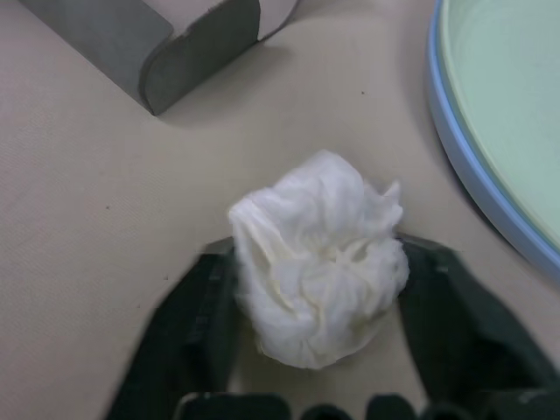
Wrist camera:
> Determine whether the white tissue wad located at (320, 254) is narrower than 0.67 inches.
no
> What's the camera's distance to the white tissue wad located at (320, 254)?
~3.3 inches
